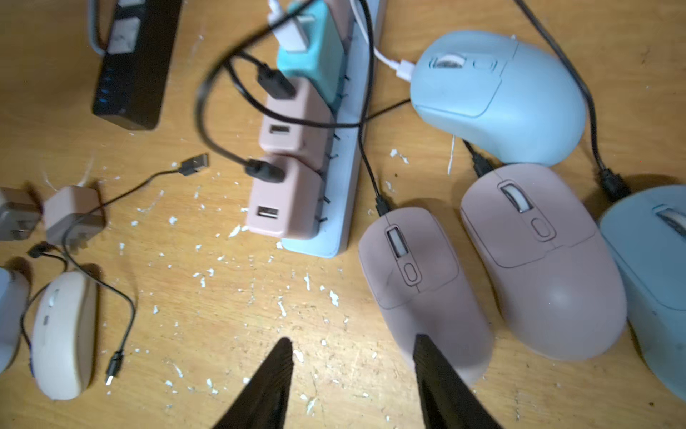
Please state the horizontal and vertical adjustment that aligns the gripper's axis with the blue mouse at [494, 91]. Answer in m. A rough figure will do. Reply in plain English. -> To center the blue mouse at [494, 91] on the tool axis, the gripper moves 0.08 m right and 0.08 m up.
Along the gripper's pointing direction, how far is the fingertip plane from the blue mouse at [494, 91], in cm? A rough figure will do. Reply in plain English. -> The approach-axis offset between the TCP and the blue mouse at [494, 91] is 9 cm.
